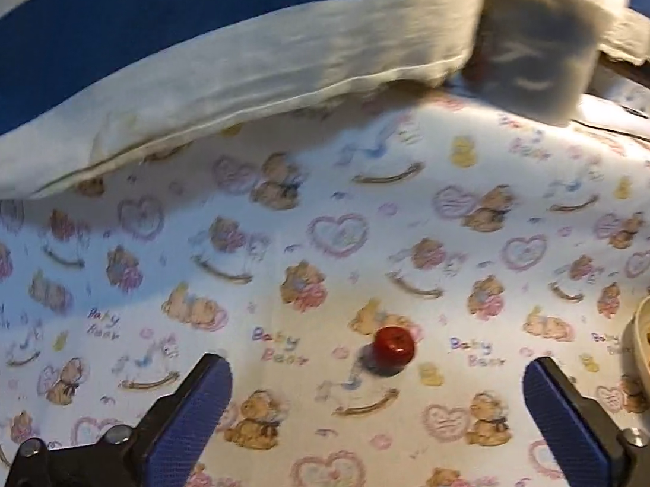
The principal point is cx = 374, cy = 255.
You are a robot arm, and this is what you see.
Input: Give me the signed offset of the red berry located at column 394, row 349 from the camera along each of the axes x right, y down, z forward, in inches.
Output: (0.5, 2.2, 8.2)
